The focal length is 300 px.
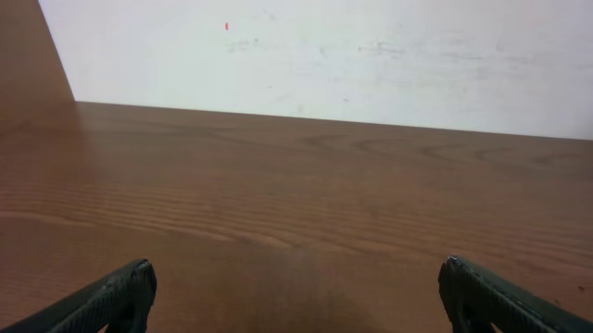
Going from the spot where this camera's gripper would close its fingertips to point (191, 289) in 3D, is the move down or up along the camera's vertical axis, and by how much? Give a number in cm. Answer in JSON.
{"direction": "down", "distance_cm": 8.0}

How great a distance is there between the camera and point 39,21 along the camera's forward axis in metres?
0.554

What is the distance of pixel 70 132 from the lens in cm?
53.2

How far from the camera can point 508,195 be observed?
1.366 feet

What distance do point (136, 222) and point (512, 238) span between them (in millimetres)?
439

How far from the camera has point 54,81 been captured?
0.596m

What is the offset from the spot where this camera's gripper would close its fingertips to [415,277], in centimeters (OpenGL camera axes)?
(11.7, -7.5, -20.1)

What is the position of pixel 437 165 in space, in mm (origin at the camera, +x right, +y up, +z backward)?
(220, 3, -475)

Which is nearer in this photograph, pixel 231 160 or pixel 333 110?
pixel 231 160

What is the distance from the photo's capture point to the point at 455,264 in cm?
8.8

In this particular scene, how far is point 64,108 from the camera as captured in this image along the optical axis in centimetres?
62.3

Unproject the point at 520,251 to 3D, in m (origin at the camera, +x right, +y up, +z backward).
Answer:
(0.245, -0.093, -0.330)

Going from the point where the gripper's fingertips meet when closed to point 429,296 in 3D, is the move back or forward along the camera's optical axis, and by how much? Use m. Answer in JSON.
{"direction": "forward", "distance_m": 0.184}

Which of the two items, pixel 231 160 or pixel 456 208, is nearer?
pixel 456 208

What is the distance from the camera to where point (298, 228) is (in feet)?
1.144

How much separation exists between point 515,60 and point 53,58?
85.3 cm

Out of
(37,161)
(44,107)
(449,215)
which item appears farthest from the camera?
(44,107)

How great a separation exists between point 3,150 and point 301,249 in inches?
20.17

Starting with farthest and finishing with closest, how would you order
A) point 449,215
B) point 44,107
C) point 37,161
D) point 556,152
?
1. point 44,107
2. point 556,152
3. point 37,161
4. point 449,215

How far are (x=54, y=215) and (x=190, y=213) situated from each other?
0.526 feet

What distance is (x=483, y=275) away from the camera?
0.259ft

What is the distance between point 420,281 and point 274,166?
25.3 cm

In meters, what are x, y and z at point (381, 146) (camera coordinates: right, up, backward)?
(0.143, 0.036, -0.521)

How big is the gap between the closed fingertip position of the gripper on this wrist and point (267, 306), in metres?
0.195

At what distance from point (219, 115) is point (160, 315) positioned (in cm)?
42.9

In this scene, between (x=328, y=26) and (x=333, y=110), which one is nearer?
(x=328, y=26)

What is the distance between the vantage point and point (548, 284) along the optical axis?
0.966 ft
